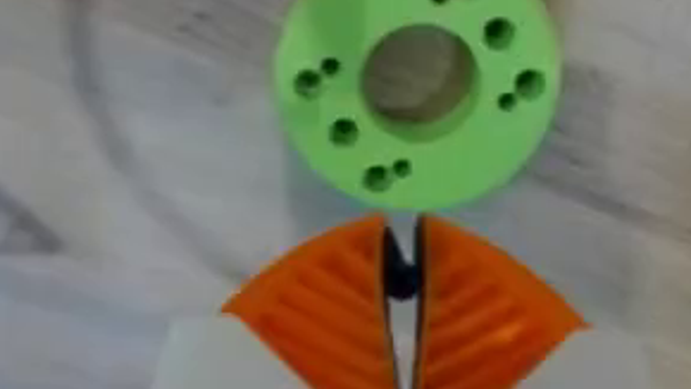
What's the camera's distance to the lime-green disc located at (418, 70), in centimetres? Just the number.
29.0
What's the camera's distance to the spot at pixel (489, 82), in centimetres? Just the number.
27.4
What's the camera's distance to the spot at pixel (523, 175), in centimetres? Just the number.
30.9
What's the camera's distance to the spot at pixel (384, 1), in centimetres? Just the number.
26.3
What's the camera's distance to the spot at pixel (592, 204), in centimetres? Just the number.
31.4
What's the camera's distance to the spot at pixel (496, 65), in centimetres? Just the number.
27.2
